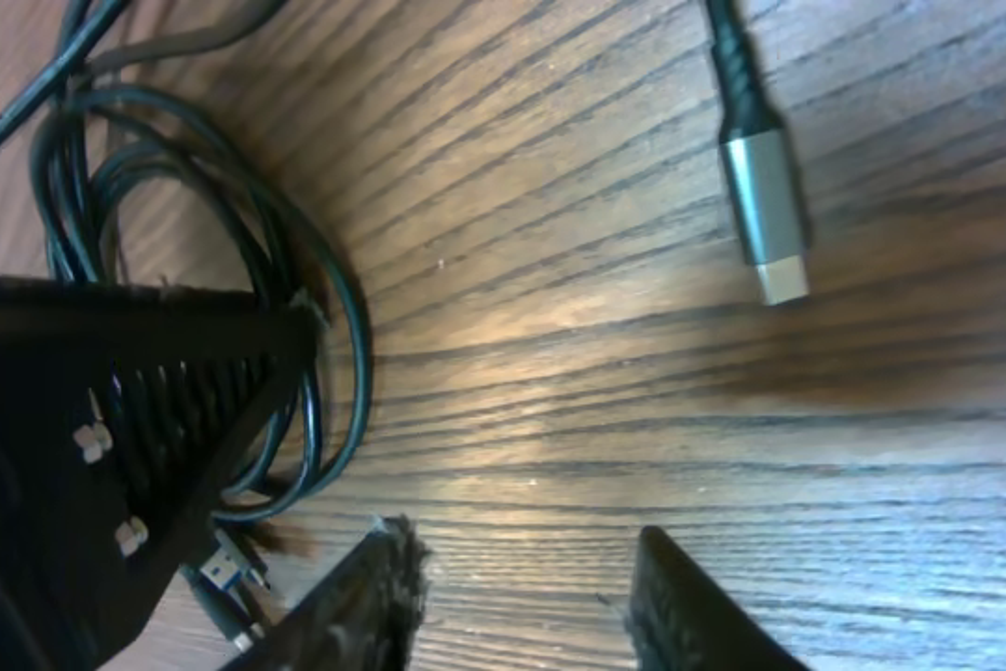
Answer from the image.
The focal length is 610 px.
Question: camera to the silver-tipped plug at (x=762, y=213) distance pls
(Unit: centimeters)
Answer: 10.4 centimeters

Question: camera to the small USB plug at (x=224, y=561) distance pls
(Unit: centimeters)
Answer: 20.8 centimeters

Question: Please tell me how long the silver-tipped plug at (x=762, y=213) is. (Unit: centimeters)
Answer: 2.9 centimeters

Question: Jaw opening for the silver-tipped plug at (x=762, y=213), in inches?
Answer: 0.4 inches

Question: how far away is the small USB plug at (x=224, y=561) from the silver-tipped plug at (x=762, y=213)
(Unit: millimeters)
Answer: 206 millimeters

